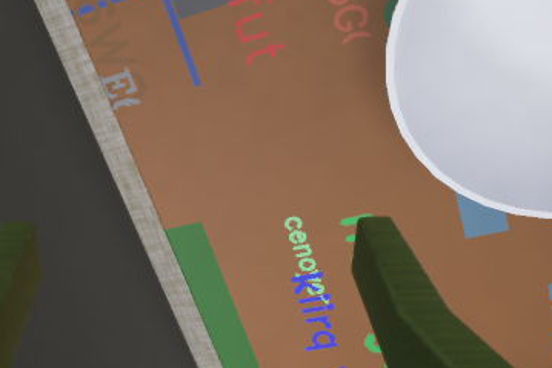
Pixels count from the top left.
the bowl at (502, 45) along-axis distance ahead of gripper: 13.2 cm
the bowl alignment move from the gripper's centerline: Right by 13.5 cm, up by 0.5 cm
fingertip distance (the surface at (526, 70)): 19.6 cm
